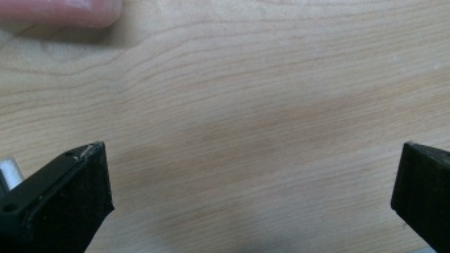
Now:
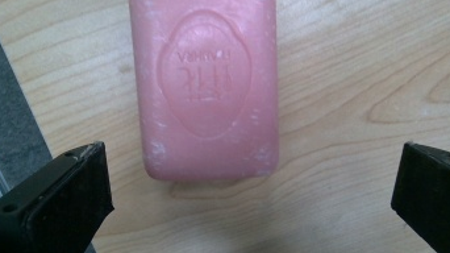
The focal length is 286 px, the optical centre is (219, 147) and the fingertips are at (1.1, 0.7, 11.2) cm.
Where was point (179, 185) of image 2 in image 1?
[4, 50]
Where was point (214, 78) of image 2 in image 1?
out of view
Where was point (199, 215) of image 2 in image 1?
[30, 95]
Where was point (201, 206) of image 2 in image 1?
[34, 83]
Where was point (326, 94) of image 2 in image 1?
out of view
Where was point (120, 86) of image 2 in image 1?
out of view
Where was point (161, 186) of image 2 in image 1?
out of view
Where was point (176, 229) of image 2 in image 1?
[0, 112]
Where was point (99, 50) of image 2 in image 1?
out of view
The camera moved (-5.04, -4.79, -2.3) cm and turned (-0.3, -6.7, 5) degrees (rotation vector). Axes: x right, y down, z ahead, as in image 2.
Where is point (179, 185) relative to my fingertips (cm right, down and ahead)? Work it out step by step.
Match in image 1: (4, 50)
Lens distortion: small
With the camera's turn undone = (4, 50) rotated by (0.3, 6.7, -5) degrees = (45, 72)
Parallax in x = 45 − 179 = -134 px
Pixels from centre = 45 − 219 = -174 px
Depth = (focal length × move right − pixels from centre × move ahead) ÷ parallax = (286 × (-5.04) − (-174) × (-2.3)) ÷ (-134) = (-1441.44 − 400.2) ÷ (-134) = -1841.64 ÷ (-134) = 13.7 cm
Right of the camera = (x − centre x) × depth ÷ focal length = (179 − 219) × 13.7 ÷ 286 = -1.9 cm
Down from the camera = (y − centre y) × depth ÷ focal length = (185 − 147) × 13.7 ÷ 286 = 1.8 cm
From the fingertips = (right, down, depth) − fingertips = (-1.9, 1.8, 13.7) − (1.1, 0.7, 11.2) = (-3.0, 1.1, 2.5) cm
Would closing now pinch that exact spot? no
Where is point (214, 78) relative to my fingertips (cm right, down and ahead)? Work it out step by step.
Match in image 1: out of view, so can't triangulate
Depth ≈ 9.9 cm
Right of the camera = (x − centre x) × depth ÷ focal length = (214 − 219) × 9.9 ÷ 286 = -0.2 cm
Down from the camera = (y − centre y) × depth ÷ focal length = (78 − 147) × 9.9 ÷ 286 = -2.4 cm
From the fingertips = (right, down, depth) − fingertips = (-0.2, -2.4, 9.9) − (1.1, 0.7, 11.2) = (-1.3, -3.1, -1.3) cm
Would closing now pinch that exact spot? no
